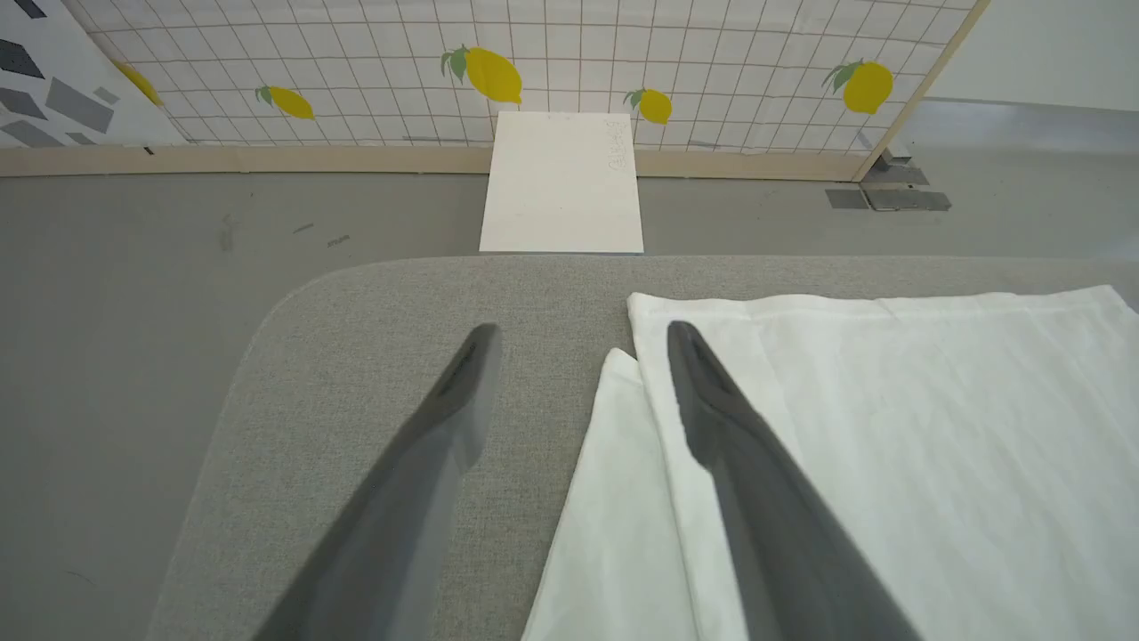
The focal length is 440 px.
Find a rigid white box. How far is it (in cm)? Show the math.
Pixel: (561, 177)
Edge pixels: (488, 181), (636, 183)
Size in the image = sqrt((636 - 488)^2 + (183 - 181)^2) = 148 px
Actual size: about 21.9 cm
Depth = focal length * actual size / size in the image = 440 * 21.9 / 148 = 65.1 cm
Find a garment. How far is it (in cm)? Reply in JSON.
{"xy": [891, 426], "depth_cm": 24.1}
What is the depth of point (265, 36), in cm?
61.9
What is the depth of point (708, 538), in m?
0.212
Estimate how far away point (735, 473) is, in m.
0.077
